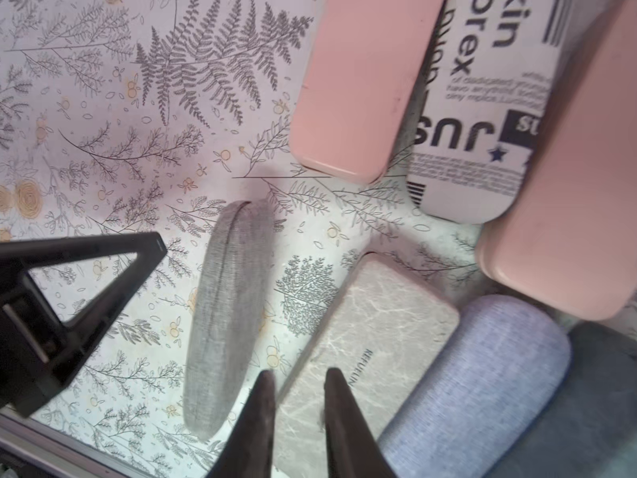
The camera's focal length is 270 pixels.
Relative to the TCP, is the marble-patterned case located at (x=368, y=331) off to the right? yes
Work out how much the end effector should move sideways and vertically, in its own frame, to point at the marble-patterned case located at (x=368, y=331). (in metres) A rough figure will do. right 0.04 m, down 0.04 m
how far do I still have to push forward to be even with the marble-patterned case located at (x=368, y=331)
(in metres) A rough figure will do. 0.07 m
